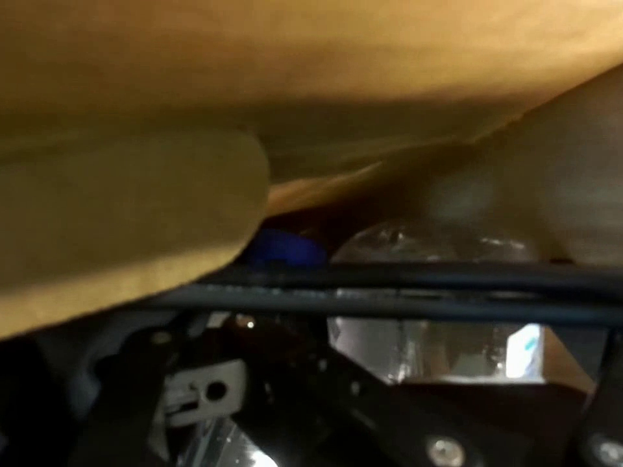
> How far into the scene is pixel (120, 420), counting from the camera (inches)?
Estimated at 3 in.
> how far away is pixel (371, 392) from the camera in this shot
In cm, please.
Estimated at 9 cm.
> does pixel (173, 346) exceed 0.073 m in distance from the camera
Yes
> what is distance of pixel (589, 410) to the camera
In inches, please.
It's 3 in away.
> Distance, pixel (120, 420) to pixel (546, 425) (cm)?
It's about 8 cm.
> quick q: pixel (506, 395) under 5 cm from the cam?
No
